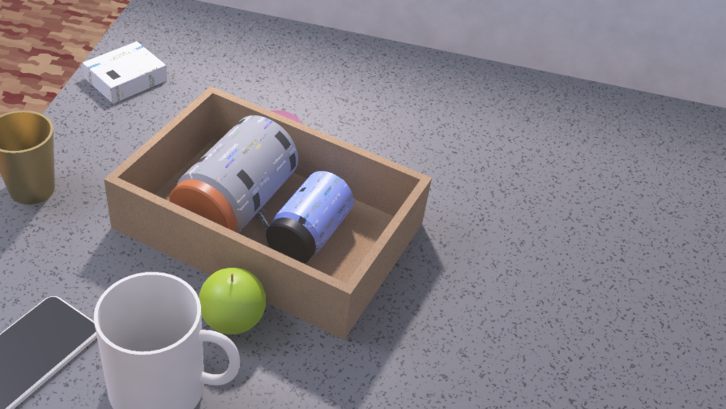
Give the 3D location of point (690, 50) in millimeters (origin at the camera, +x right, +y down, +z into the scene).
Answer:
(500, -234, 1316)

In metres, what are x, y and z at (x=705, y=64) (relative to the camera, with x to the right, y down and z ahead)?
(0.526, -0.215, 1.327)

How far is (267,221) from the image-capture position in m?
1.006

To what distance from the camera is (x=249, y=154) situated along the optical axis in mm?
951

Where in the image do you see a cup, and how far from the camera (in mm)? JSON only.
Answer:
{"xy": [29, 165], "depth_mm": 942}

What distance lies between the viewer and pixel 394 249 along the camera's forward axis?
94.7 centimetres

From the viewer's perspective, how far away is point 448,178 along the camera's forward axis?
3.595 feet

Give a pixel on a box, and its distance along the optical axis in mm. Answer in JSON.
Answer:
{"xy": [125, 71], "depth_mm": 1140}

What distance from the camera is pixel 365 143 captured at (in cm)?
112.8

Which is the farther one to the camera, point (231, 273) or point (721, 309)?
point (721, 309)

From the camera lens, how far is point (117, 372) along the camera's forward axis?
75.2cm

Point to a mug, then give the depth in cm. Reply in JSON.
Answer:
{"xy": [154, 326], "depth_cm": 84.2}

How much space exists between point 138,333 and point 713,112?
878 mm

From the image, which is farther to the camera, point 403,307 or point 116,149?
point 116,149

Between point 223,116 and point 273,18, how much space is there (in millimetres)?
306

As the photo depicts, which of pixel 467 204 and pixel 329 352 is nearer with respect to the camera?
pixel 329 352

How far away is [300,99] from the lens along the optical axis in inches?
46.45

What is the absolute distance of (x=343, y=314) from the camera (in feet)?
2.863

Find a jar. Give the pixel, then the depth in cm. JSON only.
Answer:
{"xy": [310, 217], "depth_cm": 93.4}

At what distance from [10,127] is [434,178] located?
1.658 ft

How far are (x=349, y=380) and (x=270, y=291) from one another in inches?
4.99
